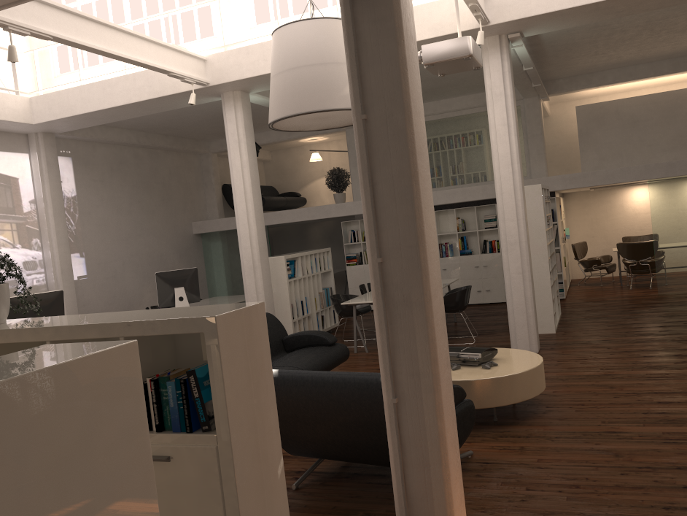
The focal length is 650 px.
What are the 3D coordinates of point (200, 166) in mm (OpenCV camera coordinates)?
(-4306, -2762, 19464)

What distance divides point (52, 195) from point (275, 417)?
11506 millimetres

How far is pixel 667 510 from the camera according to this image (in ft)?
15.4

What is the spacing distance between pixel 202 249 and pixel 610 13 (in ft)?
42.9

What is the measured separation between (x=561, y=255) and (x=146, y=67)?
10.6m

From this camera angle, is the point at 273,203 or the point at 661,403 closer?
the point at 661,403

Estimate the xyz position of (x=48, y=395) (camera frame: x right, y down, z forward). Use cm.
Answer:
(-108, 50, 237)

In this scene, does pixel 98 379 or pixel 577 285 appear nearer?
pixel 98 379

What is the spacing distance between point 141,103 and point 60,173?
3.68 m

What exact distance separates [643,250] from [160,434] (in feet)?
48.6

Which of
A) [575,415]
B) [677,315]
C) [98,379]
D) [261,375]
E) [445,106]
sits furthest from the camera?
[445,106]

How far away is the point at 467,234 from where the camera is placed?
54.7 feet

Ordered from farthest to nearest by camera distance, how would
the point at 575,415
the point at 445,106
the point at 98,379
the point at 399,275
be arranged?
the point at 445,106 → the point at 575,415 → the point at 399,275 → the point at 98,379

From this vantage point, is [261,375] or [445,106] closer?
[261,375]

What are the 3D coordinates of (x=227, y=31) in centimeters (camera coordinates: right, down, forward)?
(-215, -422, 1204)

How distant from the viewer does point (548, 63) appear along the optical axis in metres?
13.8

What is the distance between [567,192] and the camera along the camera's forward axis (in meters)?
18.5

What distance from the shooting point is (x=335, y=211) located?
56.2ft

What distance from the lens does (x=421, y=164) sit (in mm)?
4315

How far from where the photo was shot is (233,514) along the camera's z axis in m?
3.48

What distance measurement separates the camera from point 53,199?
44.8 feet

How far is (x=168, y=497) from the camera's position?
11.9 feet

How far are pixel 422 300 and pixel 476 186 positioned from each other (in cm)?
1198
